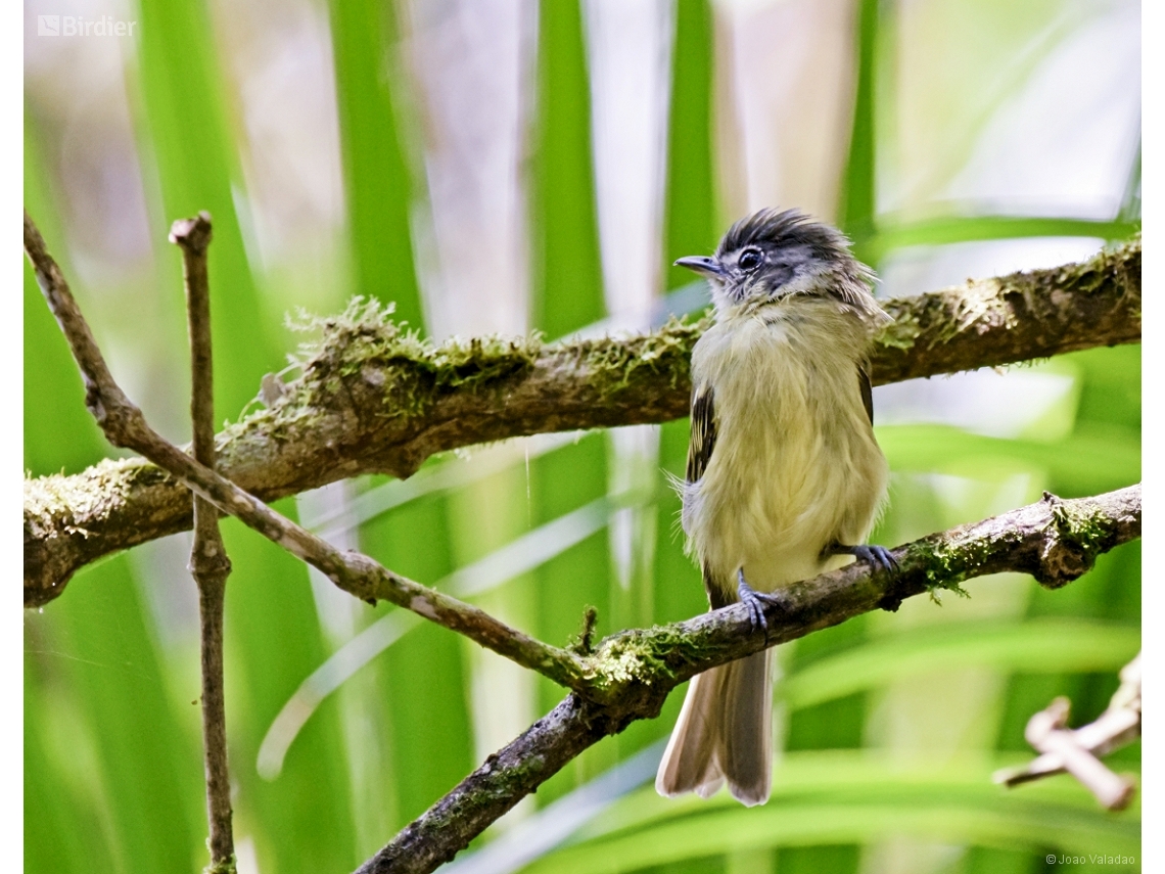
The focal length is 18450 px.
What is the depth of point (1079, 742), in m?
3.42
